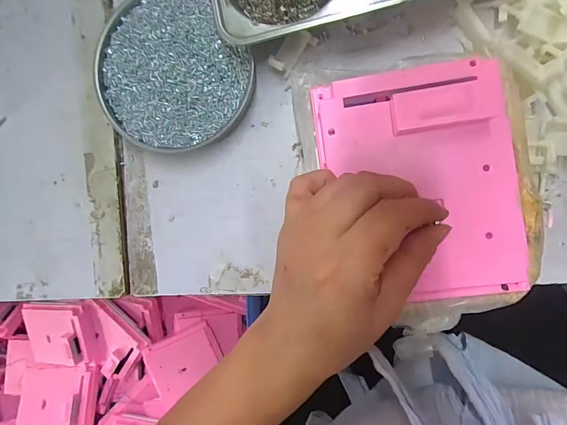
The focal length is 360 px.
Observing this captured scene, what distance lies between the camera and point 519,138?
0.24m

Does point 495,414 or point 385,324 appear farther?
point 495,414

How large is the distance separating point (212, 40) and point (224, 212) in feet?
0.48

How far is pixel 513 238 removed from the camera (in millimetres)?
233

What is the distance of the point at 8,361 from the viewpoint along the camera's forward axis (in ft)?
2.76

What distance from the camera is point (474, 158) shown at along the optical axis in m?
0.23

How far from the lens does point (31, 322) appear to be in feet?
2.45

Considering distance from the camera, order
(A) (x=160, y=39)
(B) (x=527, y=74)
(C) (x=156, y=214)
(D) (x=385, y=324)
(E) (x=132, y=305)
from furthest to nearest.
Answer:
(E) (x=132, y=305) → (C) (x=156, y=214) → (A) (x=160, y=39) → (B) (x=527, y=74) → (D) (x=385, y=324)

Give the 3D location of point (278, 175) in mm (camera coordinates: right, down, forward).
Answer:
(-4, -33, 313)

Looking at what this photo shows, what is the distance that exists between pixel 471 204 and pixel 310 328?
137 millimetres

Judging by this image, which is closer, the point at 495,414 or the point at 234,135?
the point at 495,414

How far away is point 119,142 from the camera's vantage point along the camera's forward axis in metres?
0.33

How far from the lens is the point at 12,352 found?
2.775ft

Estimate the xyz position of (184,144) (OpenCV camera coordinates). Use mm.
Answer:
(-83, -58, 304)

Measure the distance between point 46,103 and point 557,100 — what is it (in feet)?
1.43

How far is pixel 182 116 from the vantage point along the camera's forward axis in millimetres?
308

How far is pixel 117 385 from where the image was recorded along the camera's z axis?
783 millimetres

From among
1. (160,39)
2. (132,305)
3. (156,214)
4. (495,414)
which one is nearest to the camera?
(495,414)

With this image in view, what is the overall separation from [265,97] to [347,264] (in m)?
0.20

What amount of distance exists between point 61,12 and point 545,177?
440 millimetres

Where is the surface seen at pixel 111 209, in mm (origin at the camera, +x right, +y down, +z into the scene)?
(-156, -3, 333)

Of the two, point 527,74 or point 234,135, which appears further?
point 234,135

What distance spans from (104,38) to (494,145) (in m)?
0.32
